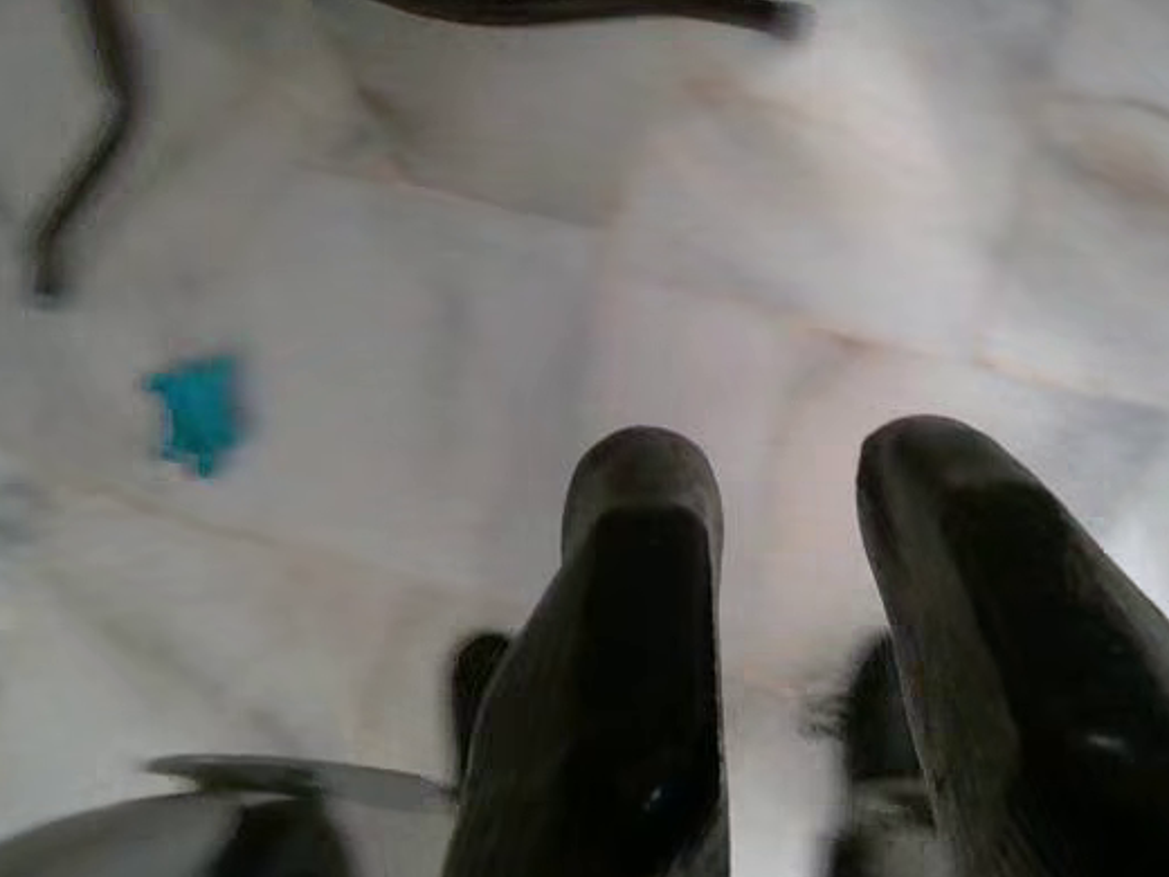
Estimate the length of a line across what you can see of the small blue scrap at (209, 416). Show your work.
True size ≈ 6.7 cm
Endpoints: (163, 425), (240, 411)
Apparent size = √((240 - 163)² + (425 - 411)²) = 78 px
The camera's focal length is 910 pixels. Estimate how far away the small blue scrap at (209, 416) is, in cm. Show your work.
Depth = focal length × true size / apparent size = 910 × 6.7 / 78 = 78.2 cm
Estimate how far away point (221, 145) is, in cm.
83.1
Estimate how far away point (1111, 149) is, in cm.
62.9
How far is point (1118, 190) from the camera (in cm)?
62.5
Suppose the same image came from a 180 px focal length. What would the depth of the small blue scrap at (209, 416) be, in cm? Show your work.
Depth = focal length × true size / apparent size = 180 × 6.7 / 78 = 15.5 cm
